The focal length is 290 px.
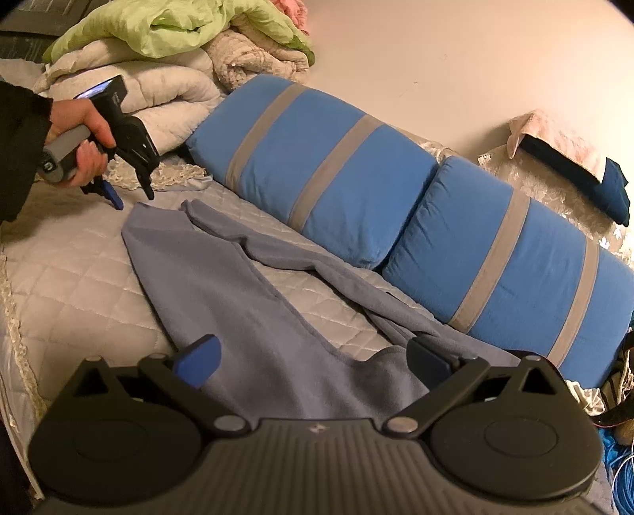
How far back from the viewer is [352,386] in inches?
9.53

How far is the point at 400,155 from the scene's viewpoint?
594 mm

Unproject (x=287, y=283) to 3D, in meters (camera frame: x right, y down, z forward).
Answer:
(-0.036, 0.019, 0.384)

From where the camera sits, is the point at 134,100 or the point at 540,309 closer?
the point at 540,309

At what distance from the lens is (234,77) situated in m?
0.696

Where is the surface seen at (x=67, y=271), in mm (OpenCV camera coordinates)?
(-237, 2, 207)

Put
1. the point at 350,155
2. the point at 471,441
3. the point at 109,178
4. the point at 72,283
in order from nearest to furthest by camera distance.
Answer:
1. the point at 471,441
2. the point at 72,283
3. the point at 109,178
4. the point at 350,155

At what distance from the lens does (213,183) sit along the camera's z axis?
69.3 centimetres

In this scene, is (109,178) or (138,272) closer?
(138,272)

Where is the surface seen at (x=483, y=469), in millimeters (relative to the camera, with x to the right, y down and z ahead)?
(30, 36, 37)

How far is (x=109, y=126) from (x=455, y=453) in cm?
40.4

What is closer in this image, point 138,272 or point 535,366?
point 535,366

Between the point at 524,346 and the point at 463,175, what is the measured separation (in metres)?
0.367

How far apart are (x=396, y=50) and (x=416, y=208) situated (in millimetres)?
712

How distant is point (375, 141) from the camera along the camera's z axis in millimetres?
599

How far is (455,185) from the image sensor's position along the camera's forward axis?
1.761ft

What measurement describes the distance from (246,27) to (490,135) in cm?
82.6

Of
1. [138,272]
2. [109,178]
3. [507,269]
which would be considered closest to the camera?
[138,272]

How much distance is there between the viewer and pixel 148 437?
4.6 centimetres

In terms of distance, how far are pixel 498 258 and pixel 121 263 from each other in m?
0.592

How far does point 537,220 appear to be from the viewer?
0.468m

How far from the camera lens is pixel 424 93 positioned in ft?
2.697

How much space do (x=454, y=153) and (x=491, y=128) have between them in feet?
0.853
